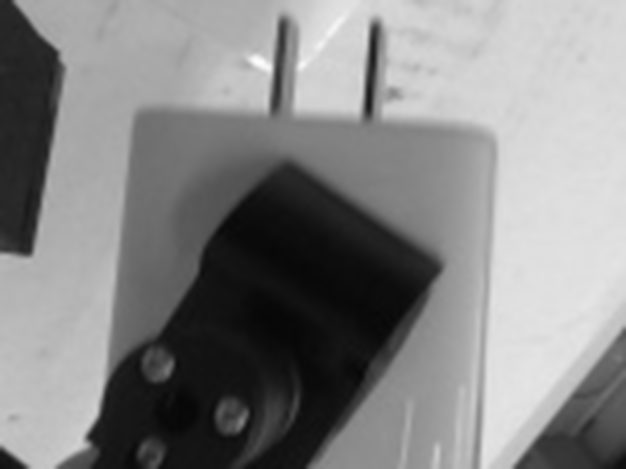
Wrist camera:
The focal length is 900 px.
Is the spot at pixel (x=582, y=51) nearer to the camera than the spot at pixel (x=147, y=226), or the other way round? the spot at pixel (x=147, y=226)
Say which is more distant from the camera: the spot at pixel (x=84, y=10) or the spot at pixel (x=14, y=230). the spot at pixel (x=84, y=10)
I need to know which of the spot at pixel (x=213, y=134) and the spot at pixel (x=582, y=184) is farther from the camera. the spot at pixel (x=582, y=184)
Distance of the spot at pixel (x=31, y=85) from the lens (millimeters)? 111 millimetres
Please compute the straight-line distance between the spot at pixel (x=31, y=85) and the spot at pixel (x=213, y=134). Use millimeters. 21 millimetres
